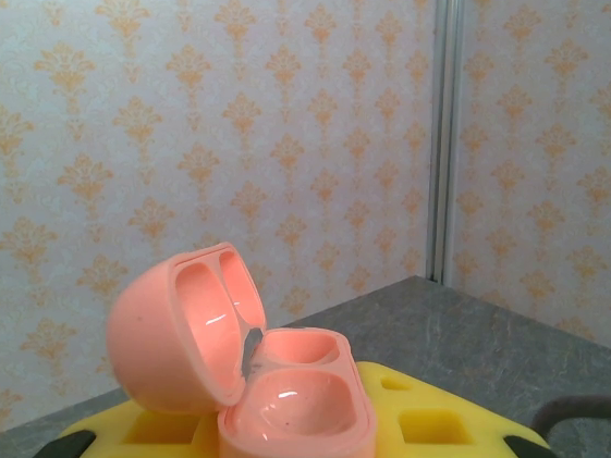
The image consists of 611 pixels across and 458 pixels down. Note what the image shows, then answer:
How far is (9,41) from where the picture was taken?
1.390 ft

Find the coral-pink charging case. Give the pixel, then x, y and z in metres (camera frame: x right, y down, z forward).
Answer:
[295,406], at (-0.002, 0.029, 0.069)

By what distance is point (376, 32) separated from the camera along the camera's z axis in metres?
0.703

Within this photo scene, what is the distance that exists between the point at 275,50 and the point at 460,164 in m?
0.428

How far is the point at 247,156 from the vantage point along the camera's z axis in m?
0.613

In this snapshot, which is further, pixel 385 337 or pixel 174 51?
pixel 385 337

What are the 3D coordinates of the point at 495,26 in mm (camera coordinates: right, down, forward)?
(318, -340, 723)

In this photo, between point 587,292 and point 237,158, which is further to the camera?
point 587,292

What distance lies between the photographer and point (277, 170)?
648mm

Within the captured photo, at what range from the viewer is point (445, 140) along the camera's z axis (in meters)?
0.819

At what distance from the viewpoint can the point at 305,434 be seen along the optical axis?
0.066 metres

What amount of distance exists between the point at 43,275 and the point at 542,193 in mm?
744

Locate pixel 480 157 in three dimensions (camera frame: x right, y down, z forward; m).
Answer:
(0.321, -0.132, 0.792)

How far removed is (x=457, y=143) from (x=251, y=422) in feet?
2.753

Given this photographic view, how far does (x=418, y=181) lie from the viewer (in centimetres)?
84.3

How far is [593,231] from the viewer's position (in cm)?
66.6

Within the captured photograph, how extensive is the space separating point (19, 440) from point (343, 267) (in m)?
0.525
